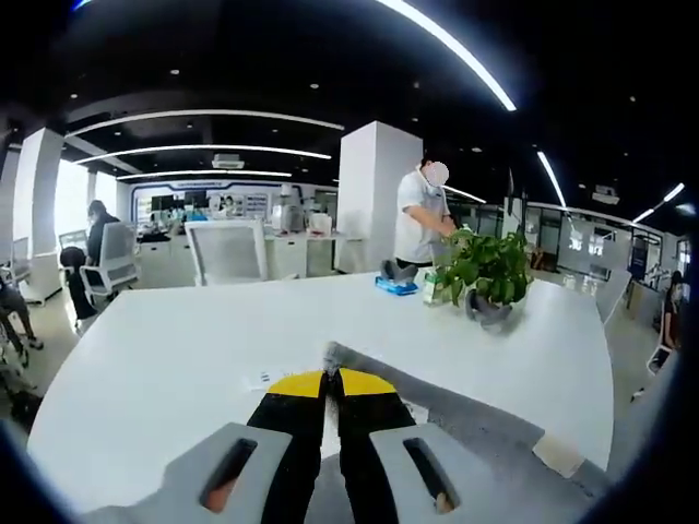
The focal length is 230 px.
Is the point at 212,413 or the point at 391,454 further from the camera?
the point at 212,413

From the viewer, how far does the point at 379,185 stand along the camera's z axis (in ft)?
10.57

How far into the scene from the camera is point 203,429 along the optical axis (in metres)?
0.22

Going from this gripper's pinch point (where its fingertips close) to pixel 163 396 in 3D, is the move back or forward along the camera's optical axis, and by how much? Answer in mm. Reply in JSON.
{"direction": "forward", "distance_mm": 129}

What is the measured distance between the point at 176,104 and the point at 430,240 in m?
4.06

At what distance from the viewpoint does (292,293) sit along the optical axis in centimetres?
83.2

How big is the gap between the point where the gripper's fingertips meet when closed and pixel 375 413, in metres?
0.06

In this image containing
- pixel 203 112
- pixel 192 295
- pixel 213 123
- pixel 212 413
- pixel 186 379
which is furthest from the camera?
pixel 213 123

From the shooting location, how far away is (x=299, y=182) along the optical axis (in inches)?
250.29

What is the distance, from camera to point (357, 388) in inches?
3.40

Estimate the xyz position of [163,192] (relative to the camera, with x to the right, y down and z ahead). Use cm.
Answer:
(-495.2, -205.3, 491.2)

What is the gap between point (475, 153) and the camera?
3599 mm

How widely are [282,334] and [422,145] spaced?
4025mm

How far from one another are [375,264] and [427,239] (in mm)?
1744

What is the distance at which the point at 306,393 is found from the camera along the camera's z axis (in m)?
0.08

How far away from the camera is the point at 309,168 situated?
6.08 m

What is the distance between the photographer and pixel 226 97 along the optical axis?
98.10 inches

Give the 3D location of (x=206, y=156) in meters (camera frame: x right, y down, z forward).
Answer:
(-3.540, -2.919, 4.992)

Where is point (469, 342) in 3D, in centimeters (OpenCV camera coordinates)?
(33.9, 20.0, 51.2)

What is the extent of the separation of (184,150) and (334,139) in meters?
3.75

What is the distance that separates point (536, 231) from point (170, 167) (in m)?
10.81

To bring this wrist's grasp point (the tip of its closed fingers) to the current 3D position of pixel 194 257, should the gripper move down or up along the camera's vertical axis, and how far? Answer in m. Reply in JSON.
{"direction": "up", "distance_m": 0.095}

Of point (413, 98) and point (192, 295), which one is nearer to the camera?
point (192, 295)

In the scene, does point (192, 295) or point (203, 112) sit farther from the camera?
point (203, 112)

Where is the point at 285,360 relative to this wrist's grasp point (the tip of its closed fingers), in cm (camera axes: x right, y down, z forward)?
(-10.4, 14.0, 30.4)

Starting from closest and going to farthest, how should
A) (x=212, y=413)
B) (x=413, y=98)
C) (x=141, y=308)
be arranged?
(x=212, y=413), (x=141, y=308), (x=413, y=98)

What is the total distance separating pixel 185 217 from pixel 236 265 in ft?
15.44
